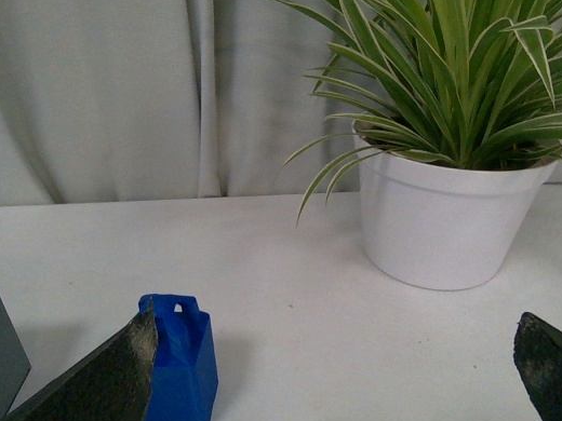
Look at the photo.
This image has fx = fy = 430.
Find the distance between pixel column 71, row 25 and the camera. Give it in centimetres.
44.5 centimetres.

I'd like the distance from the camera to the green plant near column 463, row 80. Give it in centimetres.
Looks like 33.2 centimetres.

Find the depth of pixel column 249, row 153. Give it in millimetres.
I'd estimate 553 millimetres.

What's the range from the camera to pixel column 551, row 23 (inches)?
Somewhere near 12.4 inches.

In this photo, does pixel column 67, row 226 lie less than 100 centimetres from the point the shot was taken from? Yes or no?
yes

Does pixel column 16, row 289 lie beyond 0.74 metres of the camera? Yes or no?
no

